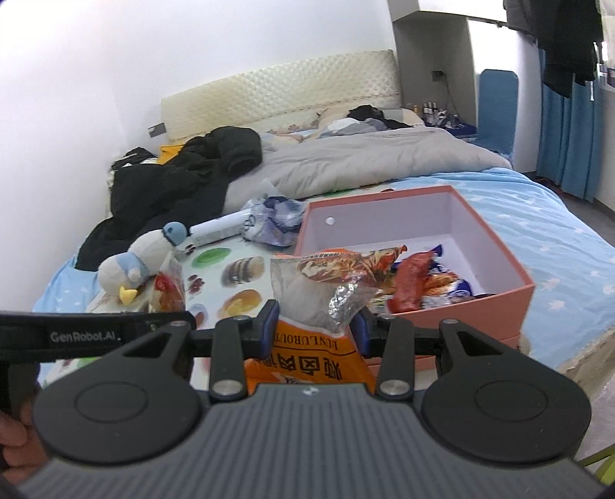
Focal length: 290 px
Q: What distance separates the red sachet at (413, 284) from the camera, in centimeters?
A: 39.4
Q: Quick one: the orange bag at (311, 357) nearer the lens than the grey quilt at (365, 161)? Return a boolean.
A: true
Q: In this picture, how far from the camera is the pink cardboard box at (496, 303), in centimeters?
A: 25.7
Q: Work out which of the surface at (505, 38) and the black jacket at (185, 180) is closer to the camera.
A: black jacket at (185, 180)
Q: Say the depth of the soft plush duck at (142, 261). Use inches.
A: 23.4
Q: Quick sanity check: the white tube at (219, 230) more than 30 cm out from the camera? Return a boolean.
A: true
